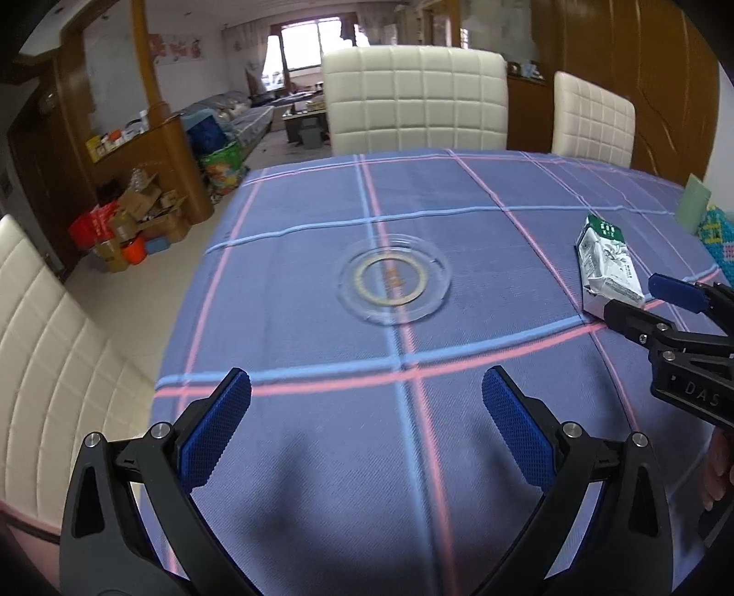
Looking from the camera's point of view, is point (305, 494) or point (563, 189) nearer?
point (305, 494)

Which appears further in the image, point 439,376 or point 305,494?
point 439,376

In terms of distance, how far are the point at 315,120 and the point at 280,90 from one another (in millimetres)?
2987

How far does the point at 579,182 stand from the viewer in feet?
1.126

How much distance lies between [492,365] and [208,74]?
5.196 m

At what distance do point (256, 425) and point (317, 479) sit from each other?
0.162ft

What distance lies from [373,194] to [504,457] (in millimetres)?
292

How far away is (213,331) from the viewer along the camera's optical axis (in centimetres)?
19.6

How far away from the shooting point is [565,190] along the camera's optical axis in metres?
0.320

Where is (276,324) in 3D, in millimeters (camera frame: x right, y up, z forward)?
(-65, -22, 198)

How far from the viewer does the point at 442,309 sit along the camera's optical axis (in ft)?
0.641

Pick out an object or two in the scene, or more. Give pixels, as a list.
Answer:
- clear glass ashtray [395,284]

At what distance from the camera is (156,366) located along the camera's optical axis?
1043 millimetres

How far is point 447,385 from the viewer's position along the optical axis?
0.157 metres

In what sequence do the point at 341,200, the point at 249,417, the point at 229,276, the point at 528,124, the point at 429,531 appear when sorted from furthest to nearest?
the point at 528,124 > the point at 341,200 > the point at 229,276 > the point at 249,417 > the point at 429,531

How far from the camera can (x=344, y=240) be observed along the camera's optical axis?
0.847 ft

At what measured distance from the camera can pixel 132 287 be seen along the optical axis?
57.37 inches

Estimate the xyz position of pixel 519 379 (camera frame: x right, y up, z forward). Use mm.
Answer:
(96, -53, 152)
